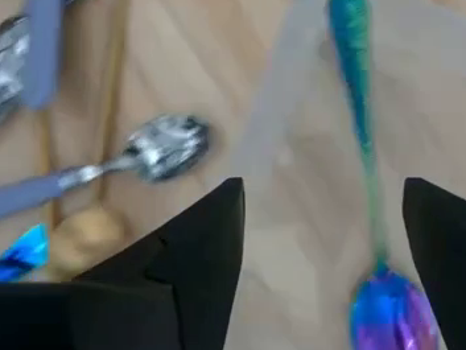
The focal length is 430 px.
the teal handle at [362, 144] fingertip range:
0.122 m.
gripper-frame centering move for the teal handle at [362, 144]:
Right: 0.026 m; down: 0.037 m.
